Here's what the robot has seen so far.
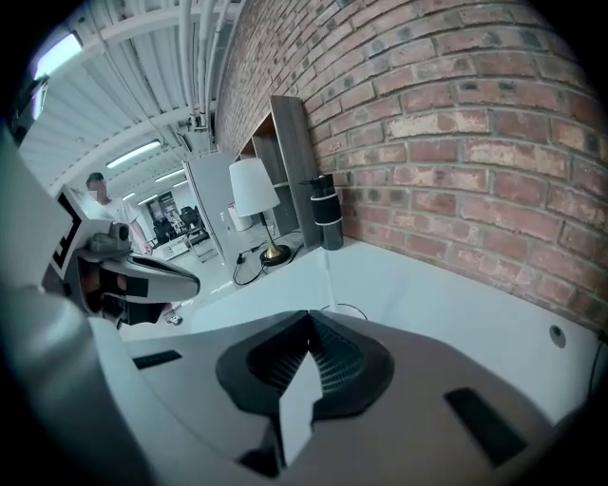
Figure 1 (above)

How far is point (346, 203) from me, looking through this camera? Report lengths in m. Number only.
0.50
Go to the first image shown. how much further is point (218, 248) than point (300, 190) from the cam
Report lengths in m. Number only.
0.98
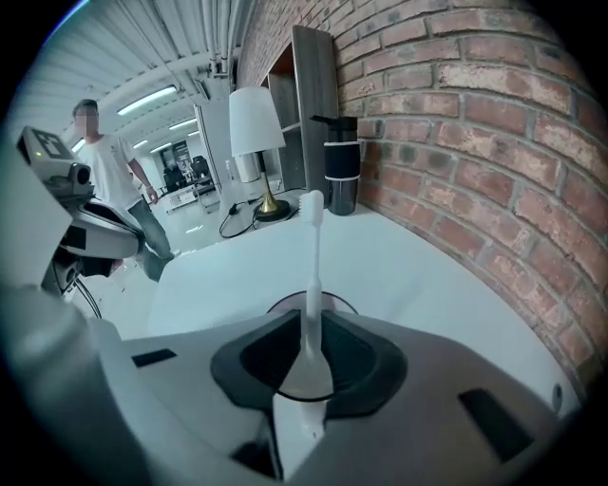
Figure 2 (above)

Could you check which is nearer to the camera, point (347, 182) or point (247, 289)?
point (247, 289)
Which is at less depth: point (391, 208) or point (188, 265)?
point (188, 265)
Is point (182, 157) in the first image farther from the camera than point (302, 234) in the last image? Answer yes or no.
yes
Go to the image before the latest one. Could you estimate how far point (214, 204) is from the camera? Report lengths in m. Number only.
1.33
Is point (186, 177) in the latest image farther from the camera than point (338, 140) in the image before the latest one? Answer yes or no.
yes
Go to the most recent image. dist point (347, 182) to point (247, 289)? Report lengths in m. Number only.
0.32
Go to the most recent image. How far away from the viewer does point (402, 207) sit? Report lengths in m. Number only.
0.31
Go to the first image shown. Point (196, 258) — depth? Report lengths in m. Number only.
2.64
